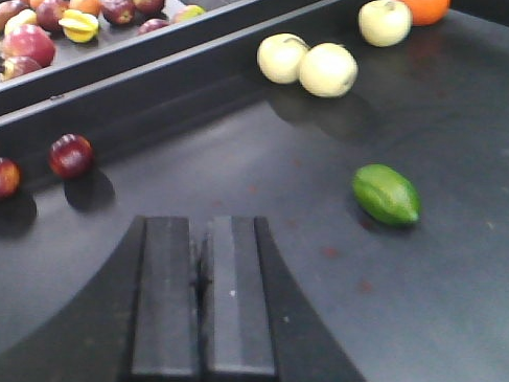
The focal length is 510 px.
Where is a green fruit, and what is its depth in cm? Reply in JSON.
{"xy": [383, 192], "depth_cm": 55.4}
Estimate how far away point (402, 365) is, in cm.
43.9
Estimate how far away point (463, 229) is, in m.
0.55
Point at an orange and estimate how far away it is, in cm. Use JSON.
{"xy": [83, 1], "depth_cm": 122.6}
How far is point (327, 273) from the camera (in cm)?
53.2
